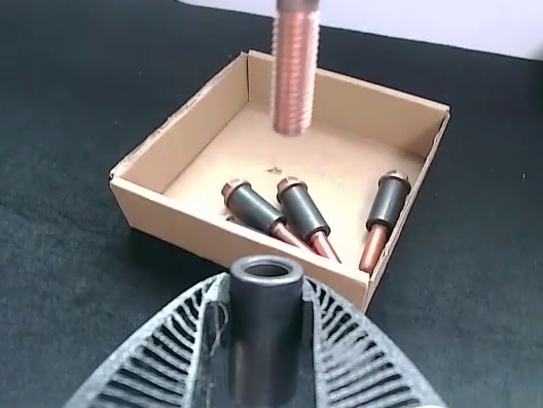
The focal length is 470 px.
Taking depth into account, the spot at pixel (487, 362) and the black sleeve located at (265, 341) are 167 millimeters apart.
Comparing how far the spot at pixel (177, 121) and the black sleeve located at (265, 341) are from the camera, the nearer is the black sleeve located at (265, 341).
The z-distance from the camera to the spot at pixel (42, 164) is 336 millimeters.
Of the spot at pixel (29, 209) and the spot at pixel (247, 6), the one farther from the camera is the spot at pixel (247, 6).
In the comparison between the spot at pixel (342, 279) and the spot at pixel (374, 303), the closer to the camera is the spot at pixel (342, 279).
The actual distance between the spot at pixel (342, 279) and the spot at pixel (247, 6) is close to 343 millimeters.
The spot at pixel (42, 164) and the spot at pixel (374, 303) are 248 millimeters apart.
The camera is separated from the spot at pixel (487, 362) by 236 millimeters.
